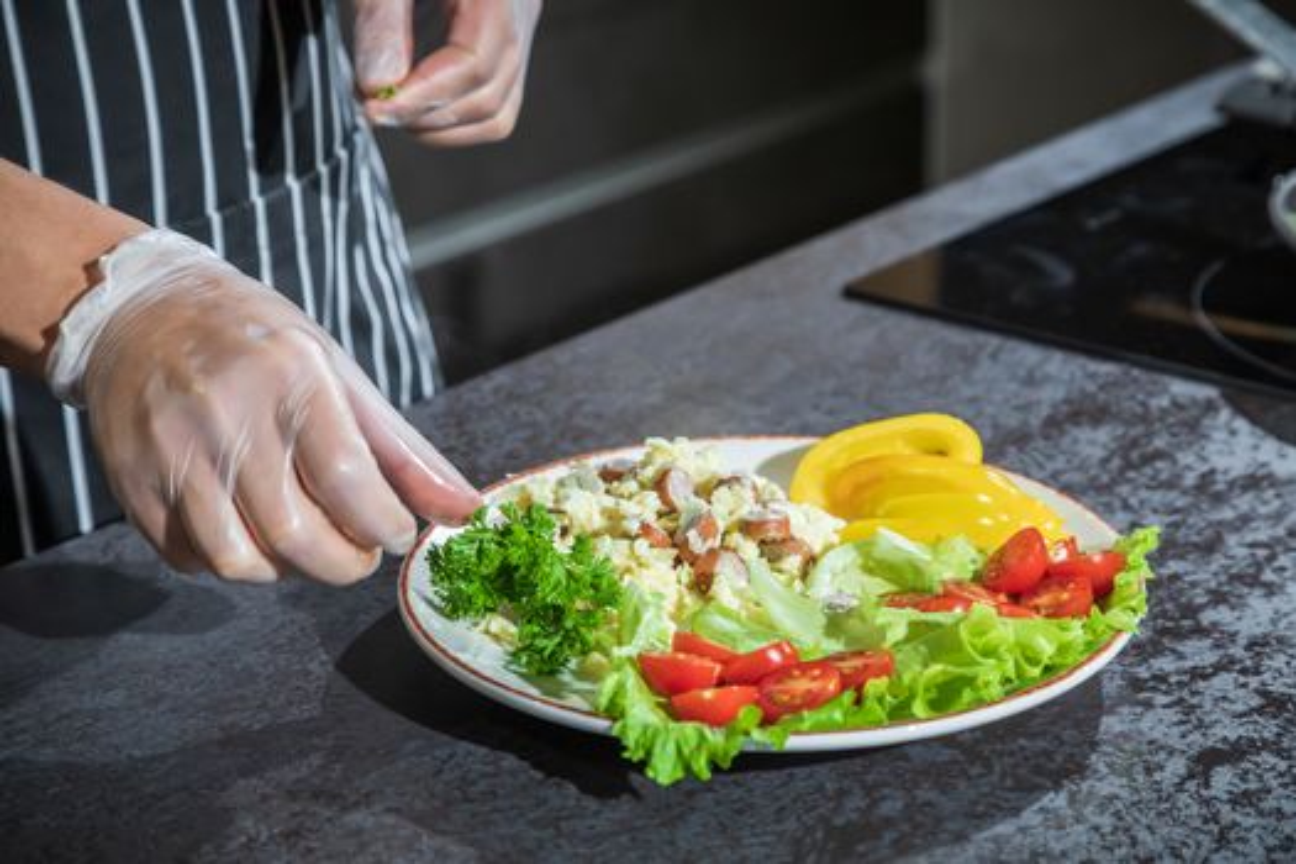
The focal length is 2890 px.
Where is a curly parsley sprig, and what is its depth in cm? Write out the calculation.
Location: (527, 583)
Edge pixels: (448, 541), (601, 623)
Size in pixels = √((601 − 448)² + (623 − 541)²) = 174 px
Real size ≈ 6.1 cm
Depth = focal length × real size ÷ size in pixels = 2890 × 6.1 ÷ 174 = 101.3 cm
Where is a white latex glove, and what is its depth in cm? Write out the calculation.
Location: (240, 423)
Edge pixels: (82, 299), (408, 546)
Size in pixels = √((408 − 82)² + (546 − 299)²) = 409 px
Real size ≈ 13.8 cm
Depth = focal length × real size ÷ size in pixels = 2890 × 13.8 ÷ 409 = 97.5 cm
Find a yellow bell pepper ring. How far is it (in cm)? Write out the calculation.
Location: (912, 480)
Edge pixels: (828, 487), (1033, 499)
Size in pixels = √((1033 − 828)² + (499 − 487)²) = 205 px
Real size ≈ 8.0 cm
Depth = focal length × real size ÷ size in pixels = 2890 × 8.0 ÷ 205 = 112.8 cm
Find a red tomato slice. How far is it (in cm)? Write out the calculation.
Location: (714, 704)
Edge pixels: (675, 709), (759, 694)
Size in pixels = √((759 − 675)² + (709 − 694)²) = 85 px
Real size ≈ 2.8 cm
Depth = focal length × real size ÷ size in pixels = 2890 × 2.8 ÷ 85 = 95.2 cm
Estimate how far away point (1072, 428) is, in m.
1.269
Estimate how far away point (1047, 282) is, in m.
1.445
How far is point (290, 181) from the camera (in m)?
1.402
